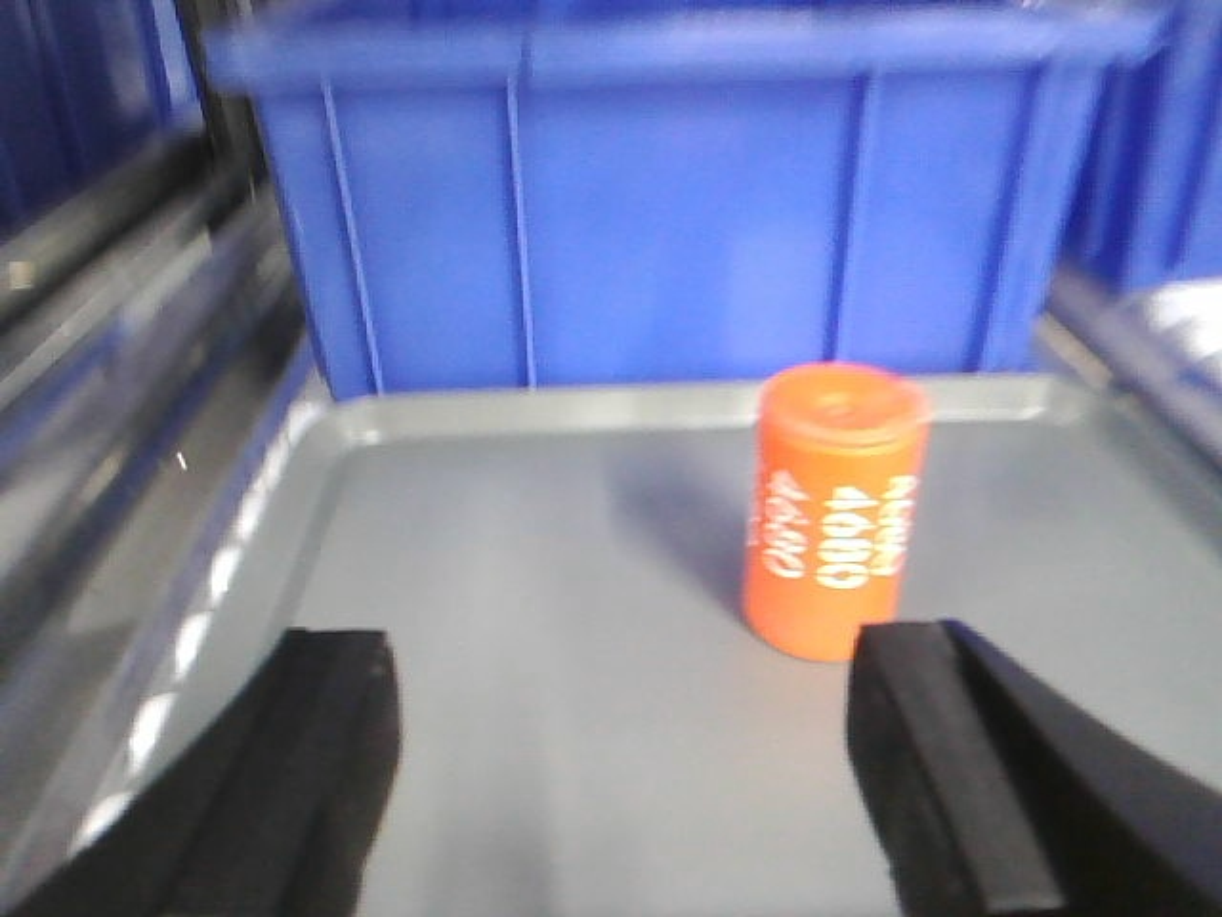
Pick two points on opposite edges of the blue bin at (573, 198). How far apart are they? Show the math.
Real span ≈ 31.8 cm
Edges: (281, 198), (1068, 198)
Apparent span = 1068 - 281 = 787 px
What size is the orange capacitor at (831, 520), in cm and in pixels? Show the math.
Real span ≈ 9.0 cm
Edges: (817, 657), (849, 365)
Apparent span = √((849 - 817)² + (657 - 365)²) = 294 px
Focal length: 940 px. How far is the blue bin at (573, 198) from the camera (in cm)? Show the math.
Distance = focal length · real span / apparent span = 940 · 31.8 / 787 = 38.0 cm
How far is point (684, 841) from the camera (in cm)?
24.4
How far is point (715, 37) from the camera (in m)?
0.335
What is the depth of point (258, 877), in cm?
7.1
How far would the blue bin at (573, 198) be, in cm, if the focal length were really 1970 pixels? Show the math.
Distance = focal length · real span / apparent span = 1970 · 31.8 / 787 = 79.6 cm
